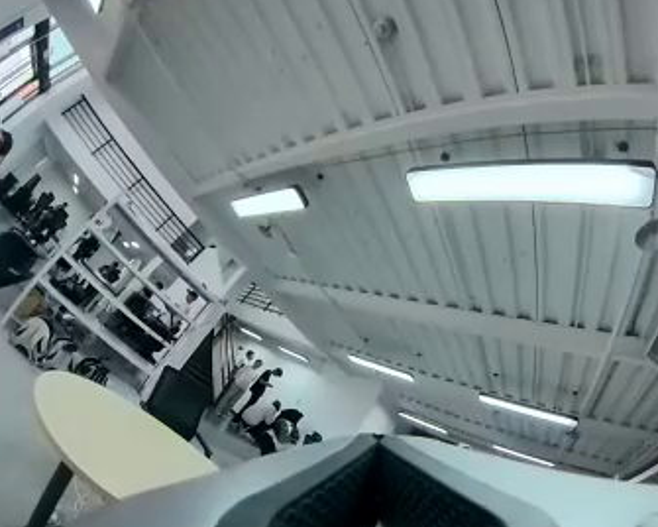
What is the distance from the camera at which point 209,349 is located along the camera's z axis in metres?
7.775

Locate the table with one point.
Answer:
(120,445)

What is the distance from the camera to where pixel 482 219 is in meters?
1.888

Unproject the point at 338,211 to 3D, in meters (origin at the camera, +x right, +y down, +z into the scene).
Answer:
(0.088, -0.499, 2.824)

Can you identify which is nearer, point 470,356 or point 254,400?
point 470,356

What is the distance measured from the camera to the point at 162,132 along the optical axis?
11.874 ft

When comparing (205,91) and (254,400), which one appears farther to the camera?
(254,400)

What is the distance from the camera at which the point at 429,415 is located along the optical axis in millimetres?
5752

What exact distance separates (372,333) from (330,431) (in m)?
2.688

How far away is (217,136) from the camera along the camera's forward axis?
3.046 metres

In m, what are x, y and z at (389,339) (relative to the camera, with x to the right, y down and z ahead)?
(0.916, 1.158, 4.351)

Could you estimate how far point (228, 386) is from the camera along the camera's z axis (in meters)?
6.834

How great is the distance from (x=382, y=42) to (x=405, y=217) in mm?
1298

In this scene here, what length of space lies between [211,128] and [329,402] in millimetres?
5571

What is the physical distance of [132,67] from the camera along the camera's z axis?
113.98 inches

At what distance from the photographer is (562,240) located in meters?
1.580

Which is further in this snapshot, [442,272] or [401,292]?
[401,292]

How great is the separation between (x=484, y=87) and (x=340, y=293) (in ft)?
9.926
